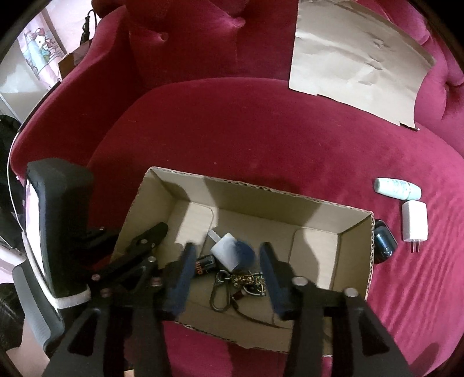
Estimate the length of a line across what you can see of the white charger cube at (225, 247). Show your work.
True size ≈ 2.8 cm
Edge pixels: (218, 240), (239, 261)
Size in pixels = √((239 − 218)² + (261 − 240)²) = 30 px
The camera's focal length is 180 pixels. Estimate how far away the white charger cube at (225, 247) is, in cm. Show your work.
Distance from the camera = focal length × true size / size in pixels = 180 × 2.8 / 30 = 16.8 cm
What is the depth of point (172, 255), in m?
0.19
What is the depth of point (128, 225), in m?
0.15
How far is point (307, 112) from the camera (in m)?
0.24
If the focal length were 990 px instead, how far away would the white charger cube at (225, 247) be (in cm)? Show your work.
Distance from the camera = focal length × true size / size in pixels = 990 × 2.8 / 30 = 92.4 cm
